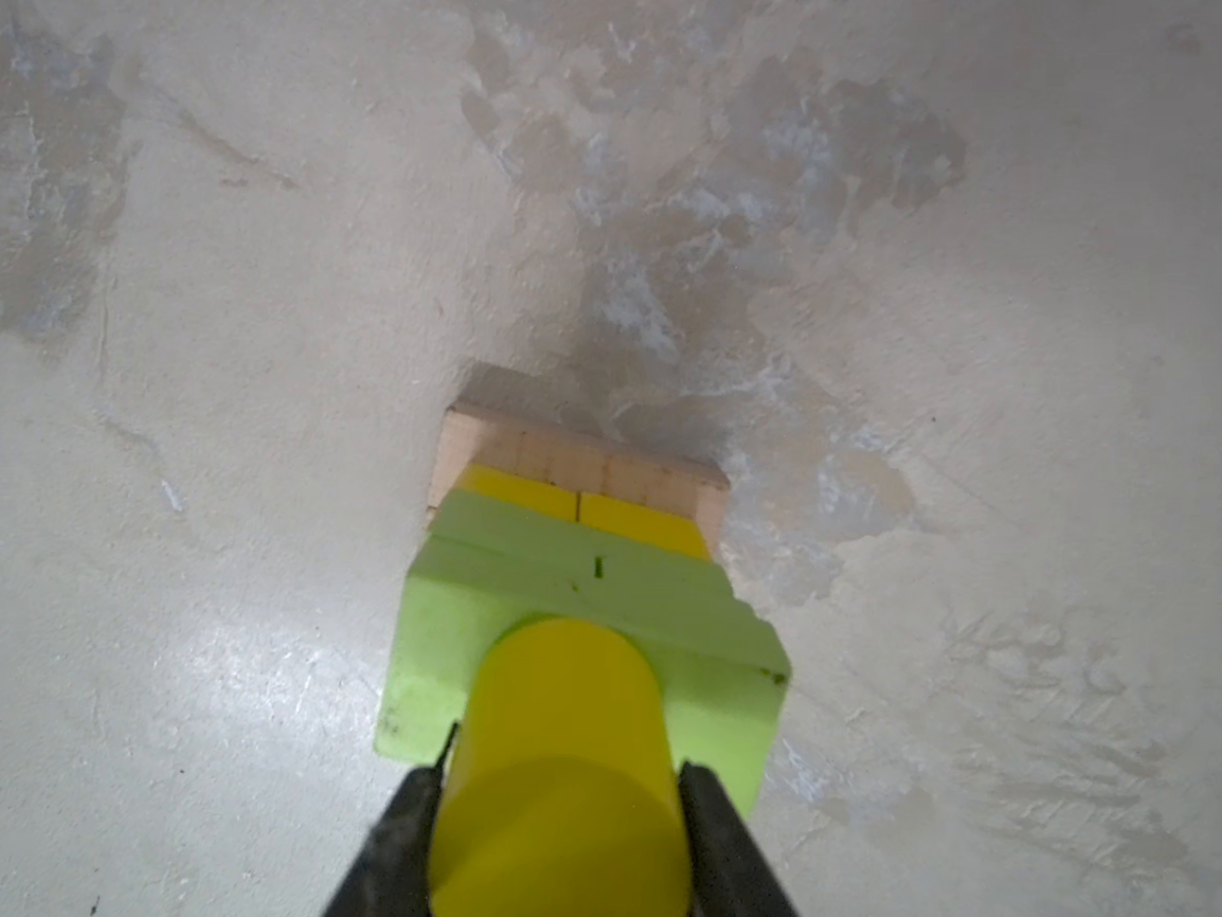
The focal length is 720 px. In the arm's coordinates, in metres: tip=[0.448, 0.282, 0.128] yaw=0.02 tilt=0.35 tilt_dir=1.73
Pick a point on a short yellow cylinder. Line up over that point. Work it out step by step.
Short yellow cylinder: pixel (564, 863)
Going straight down, the gripper lands at: (553, 821)
Offset right in the image ≈ 0.001 m
Offset up in the image ≈ 0.006 m, after correcting for the viewing angle (in raw pixels, the point is below the landing spot)
Image right, in the arm's axes = (cos(yaw), sin(yaw)) = (cos(0.02), sin(0.02)) = (1.000, 0.020)
Image up, in the arm's axes = (-sin(yaw), cos(yaw)) = (-0.020, 1.000)
Move = offset right × image right + offset up × image up = 0.001 × (1.000, 0.020) + 0.006 × (-0.020, 1.000) = (0.001, 0.006) m
Target = tip + move = (0.448, 0.282) + (0.001, 0.006) = (0.449, 0.288) m
Distance to move = √(0.001² + 0.006²) = 0.006 m
Lined up to begin with (within 0.02 m)? 0.006 < 0.02, so yes
